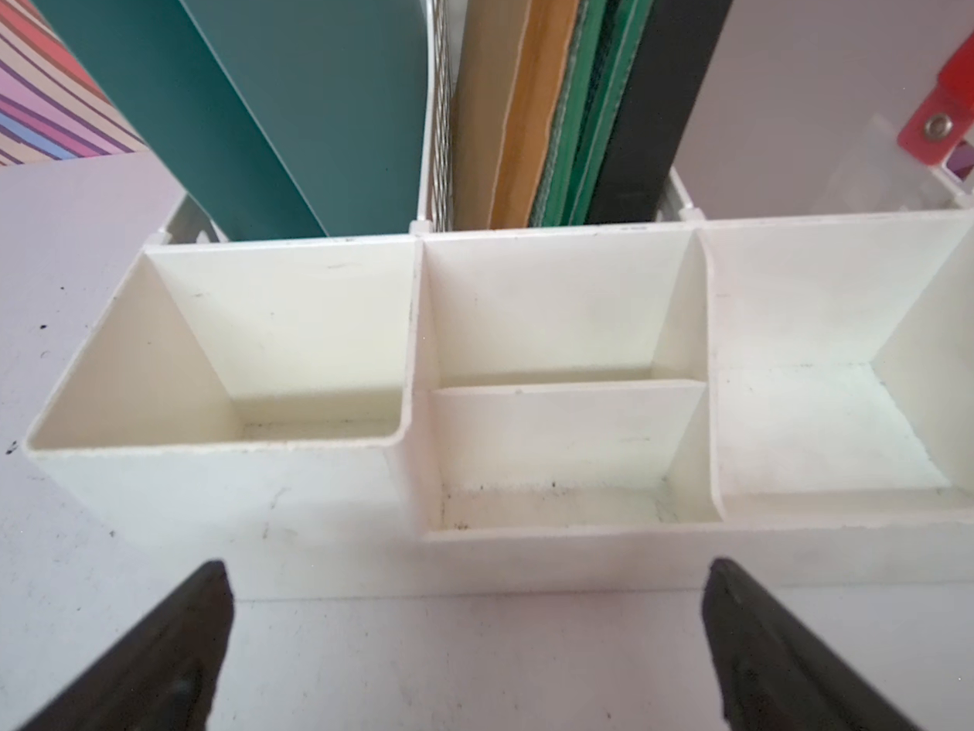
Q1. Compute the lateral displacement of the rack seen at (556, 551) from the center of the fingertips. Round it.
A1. 0.02 m to the right

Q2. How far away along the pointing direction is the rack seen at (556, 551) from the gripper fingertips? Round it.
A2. approx. 0.04 m

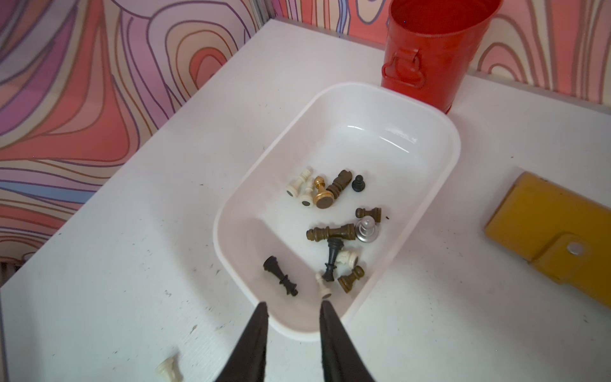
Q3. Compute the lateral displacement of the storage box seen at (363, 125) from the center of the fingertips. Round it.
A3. 0.09 m to the right

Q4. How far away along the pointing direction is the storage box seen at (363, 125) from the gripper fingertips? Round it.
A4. approx. 0.24 m

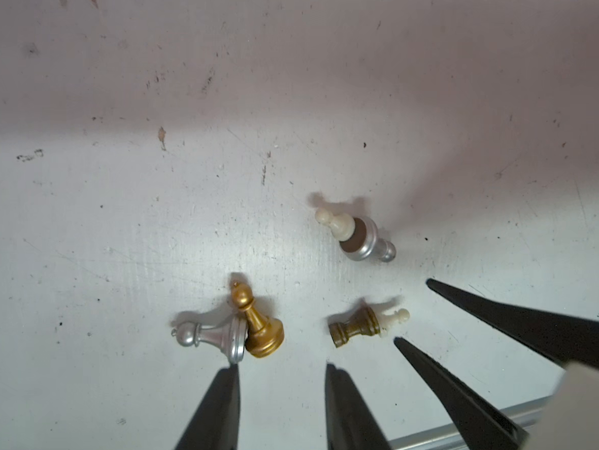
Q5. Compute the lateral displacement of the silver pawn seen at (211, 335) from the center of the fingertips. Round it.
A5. 0.04 m to the left

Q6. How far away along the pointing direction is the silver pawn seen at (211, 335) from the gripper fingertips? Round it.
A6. approx. 0.08 m

